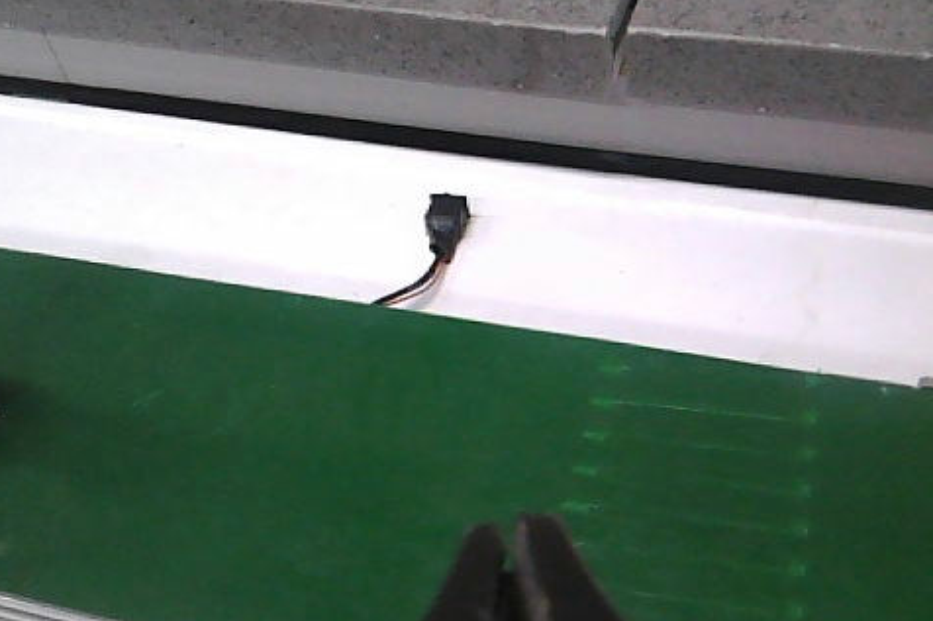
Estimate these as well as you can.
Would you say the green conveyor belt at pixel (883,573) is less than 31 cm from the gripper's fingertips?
yep
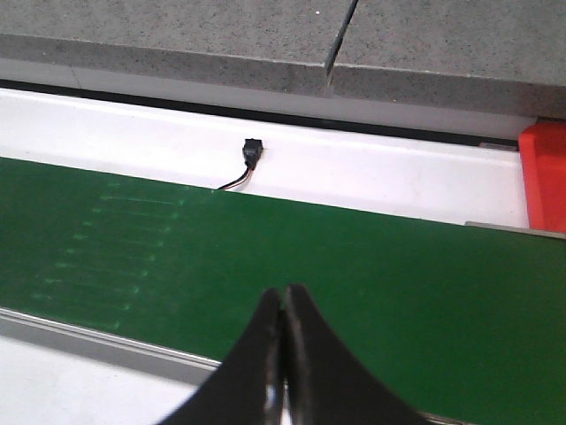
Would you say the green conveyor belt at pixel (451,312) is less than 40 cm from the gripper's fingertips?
yep
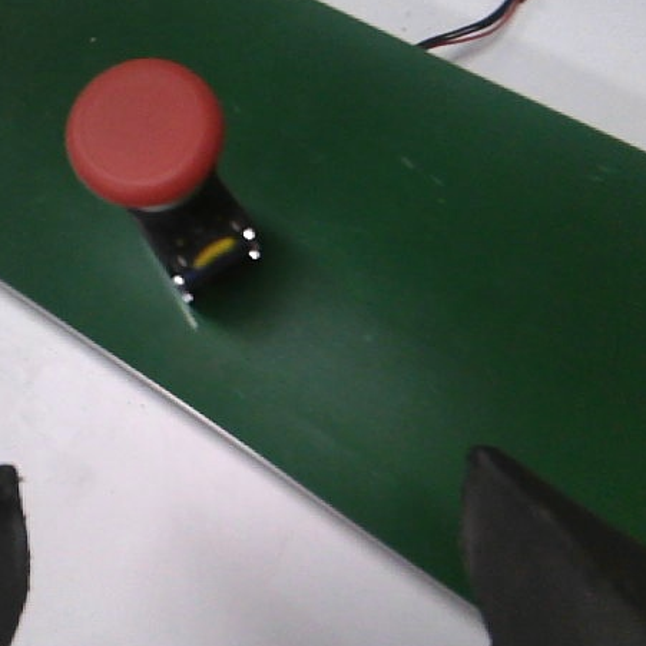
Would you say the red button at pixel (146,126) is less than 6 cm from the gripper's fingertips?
nope
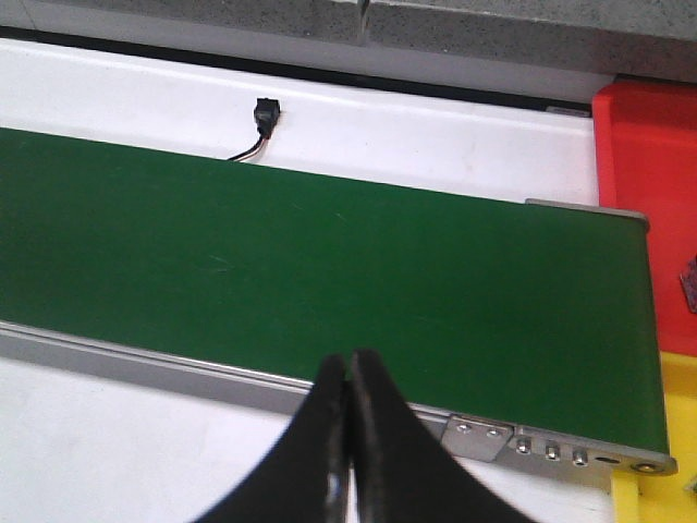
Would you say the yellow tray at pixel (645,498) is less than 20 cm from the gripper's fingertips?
nope
